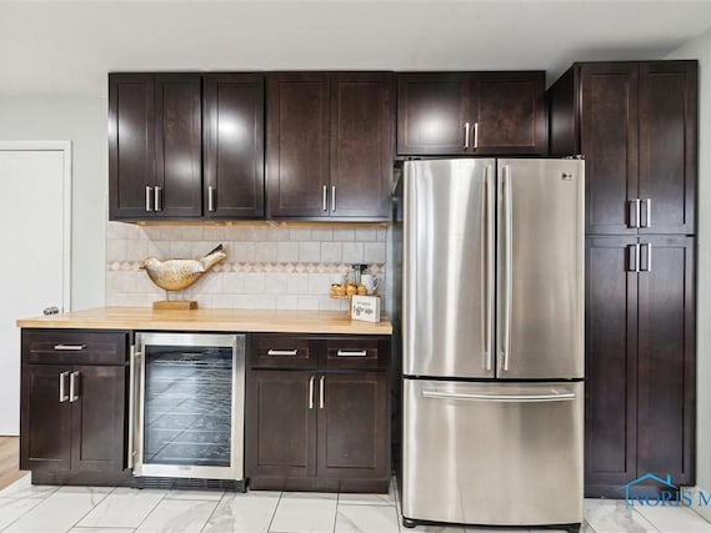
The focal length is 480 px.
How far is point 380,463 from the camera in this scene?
2601mm

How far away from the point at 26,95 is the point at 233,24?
6.61ft

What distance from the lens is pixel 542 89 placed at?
2911 mm

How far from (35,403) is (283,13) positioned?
2.49m

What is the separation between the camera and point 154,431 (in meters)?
2.70

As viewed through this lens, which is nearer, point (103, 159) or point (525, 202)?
point (525, 202)

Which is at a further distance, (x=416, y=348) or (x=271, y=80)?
(x=271, y=80)

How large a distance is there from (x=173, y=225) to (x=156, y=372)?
1125mm

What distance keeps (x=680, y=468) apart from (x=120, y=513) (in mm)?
2933

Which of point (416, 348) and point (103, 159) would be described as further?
point (103, 159)

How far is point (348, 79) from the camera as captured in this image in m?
2.95

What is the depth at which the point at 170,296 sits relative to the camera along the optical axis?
341 centimetres

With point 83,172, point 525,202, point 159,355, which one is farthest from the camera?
point 83,172

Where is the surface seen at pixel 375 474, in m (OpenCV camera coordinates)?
(0.11, 1.14, 2.61)

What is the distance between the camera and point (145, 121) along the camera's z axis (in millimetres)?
3015

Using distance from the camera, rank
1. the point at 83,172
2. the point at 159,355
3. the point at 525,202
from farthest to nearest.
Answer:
the point at 83,172 > the point at 159,355 > the point at 525,202

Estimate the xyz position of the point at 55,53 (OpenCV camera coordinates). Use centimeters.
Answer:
(-174, -124, 279)

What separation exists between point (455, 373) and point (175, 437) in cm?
161

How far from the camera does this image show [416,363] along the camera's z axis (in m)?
2.35

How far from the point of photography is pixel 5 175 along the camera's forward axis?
345cm

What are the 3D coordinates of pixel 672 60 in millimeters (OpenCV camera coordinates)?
(1705, -1107, 2559)

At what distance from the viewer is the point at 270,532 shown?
2267mm

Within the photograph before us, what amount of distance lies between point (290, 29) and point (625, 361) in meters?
2.49
